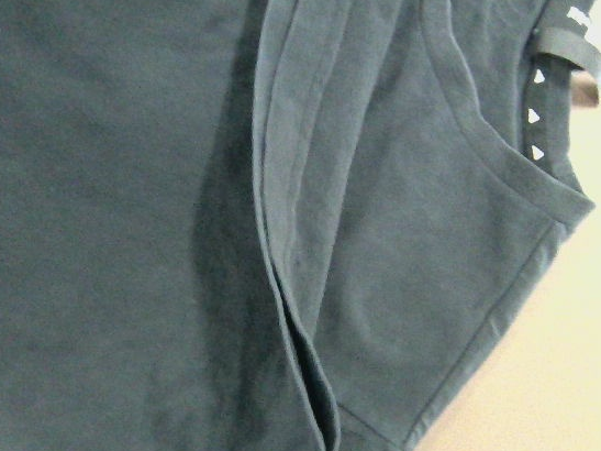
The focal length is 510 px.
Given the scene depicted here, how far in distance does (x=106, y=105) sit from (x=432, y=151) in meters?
0.142

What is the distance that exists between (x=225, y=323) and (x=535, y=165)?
0.162 m

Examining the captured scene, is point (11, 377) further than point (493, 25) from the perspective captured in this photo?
No

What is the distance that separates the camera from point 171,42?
209 millimetres

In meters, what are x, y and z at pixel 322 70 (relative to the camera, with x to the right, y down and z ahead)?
(0.009, -0.067, 0.222)

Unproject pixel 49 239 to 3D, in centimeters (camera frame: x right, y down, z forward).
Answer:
(-9.7, 0.5, 19.5)

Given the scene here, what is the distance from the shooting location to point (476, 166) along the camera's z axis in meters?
0.240

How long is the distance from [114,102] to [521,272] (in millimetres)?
193

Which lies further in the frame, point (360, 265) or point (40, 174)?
point (360, 265)

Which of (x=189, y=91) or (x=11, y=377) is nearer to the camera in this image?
(x=11, y=377)

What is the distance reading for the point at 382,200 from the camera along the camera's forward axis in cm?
22.6

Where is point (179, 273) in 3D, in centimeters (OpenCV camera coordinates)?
(-4.9, 1.9, 20.5)

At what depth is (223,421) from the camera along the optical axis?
195 millimetres

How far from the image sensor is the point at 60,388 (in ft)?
0.616

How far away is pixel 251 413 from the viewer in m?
0.192

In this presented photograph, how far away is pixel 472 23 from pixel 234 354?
0.189 m

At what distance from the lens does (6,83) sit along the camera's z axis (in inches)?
7.55

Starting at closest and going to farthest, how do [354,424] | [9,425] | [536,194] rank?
1. [9,425]
2. [354,424]
3. [536,194]

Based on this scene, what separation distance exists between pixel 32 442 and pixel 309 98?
17.3 cm

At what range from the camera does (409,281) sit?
225 millimetres

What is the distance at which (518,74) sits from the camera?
0.824ft

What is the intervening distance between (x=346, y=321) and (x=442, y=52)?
13.2 cm

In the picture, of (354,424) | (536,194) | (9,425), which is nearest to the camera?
(9,425)
